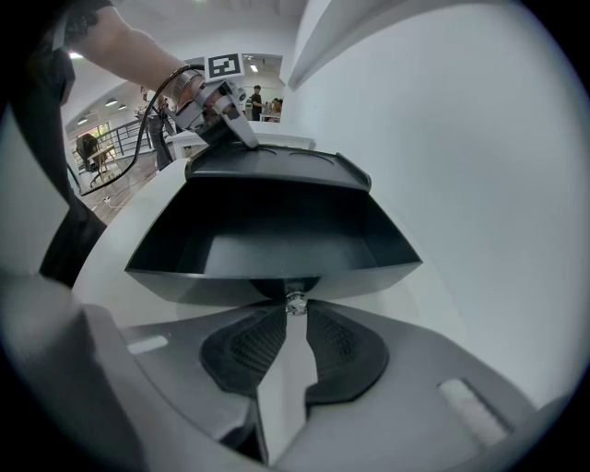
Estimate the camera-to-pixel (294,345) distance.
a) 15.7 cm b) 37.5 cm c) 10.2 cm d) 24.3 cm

c

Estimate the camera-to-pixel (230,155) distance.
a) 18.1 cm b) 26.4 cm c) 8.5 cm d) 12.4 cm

a

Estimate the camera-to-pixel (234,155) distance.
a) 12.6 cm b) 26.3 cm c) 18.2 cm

c

